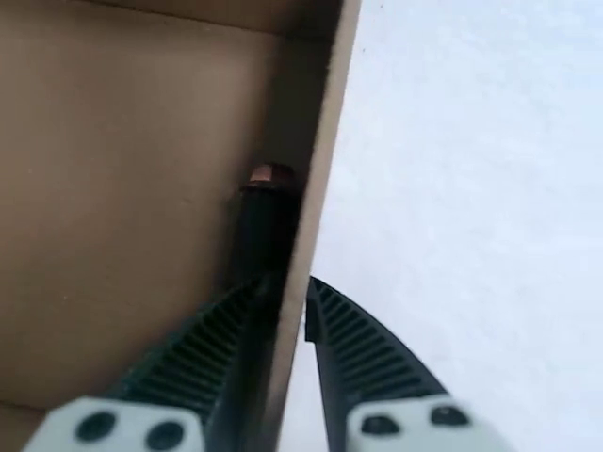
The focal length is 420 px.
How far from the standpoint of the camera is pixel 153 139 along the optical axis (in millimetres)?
155

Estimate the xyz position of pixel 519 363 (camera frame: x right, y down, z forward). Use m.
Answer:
(0.072, 0.048, 0.147)

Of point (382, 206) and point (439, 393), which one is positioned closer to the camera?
point (439, 393)

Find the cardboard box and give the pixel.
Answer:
[325, 160]

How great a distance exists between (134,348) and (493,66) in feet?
0.555

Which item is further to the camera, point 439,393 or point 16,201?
point 16,201

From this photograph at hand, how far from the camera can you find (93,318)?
14.0 centimetres

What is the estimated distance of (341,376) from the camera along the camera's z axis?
0.093 meters

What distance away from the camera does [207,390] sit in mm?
88

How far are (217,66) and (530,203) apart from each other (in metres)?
0.128

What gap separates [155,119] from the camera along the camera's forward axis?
0.156m

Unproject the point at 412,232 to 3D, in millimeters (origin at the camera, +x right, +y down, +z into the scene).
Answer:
(37, 2, 156)

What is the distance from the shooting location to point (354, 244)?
15.4cm

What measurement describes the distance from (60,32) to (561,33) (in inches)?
7.77

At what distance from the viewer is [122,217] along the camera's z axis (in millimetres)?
149

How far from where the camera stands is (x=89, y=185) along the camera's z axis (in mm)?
151

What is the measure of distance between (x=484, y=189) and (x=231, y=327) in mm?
108

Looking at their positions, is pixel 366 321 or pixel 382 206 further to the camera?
pixel 382 206
